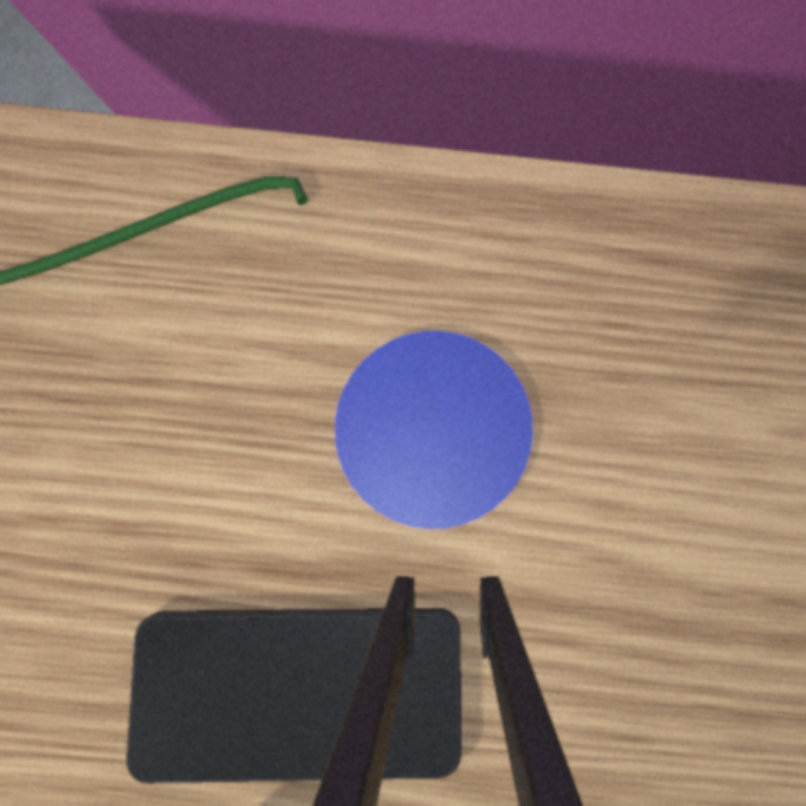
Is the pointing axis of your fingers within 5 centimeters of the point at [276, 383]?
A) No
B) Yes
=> A)
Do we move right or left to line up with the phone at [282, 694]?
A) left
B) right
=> A)
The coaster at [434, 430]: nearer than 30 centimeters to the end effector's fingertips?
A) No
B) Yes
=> B)
